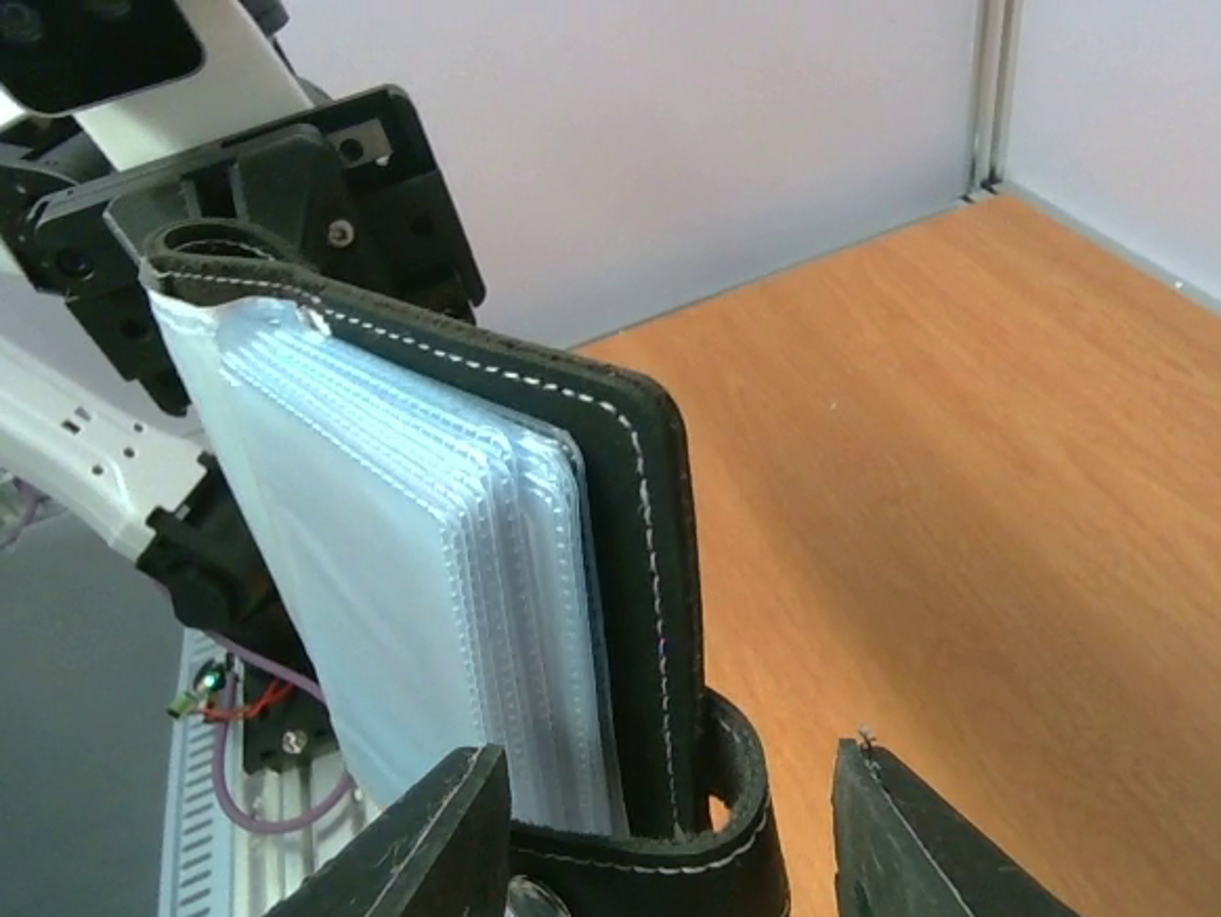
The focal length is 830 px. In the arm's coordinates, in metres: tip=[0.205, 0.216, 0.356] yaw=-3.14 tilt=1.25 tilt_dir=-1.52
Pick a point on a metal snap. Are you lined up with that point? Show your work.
Metal snap: at (542, 913)
Spot straight below the gripper: (680, 821)
Offset right in the picture ≈ -0.018 m
Offset up in the picture ≈ -0.007 m
Picture right, in the arm's axes = (cos(yaw), sin(yaw)) = (cos(-3.14), sin(-3.14)) = (-1.000, -0.002)
Picture up, in the arm's axes = (-sin(yaw), cos(yaw)) = (0.002, -1.000)
Move = offset right × picture right + offset up × picture up = -0.018 × (-1.000, -0.002) + (-0.007) × (0.002, -1.000) = (0.018, 0.007) m
Goal = tip + move = (0.205, 0.216) + (0.018, 0.007) = (0.223, 0.223) m
Length of the move = √(0.018² + 0.007²) = 0.019 m
Lined up (within 0.02 m)? 0.019 < 0.02, so yes
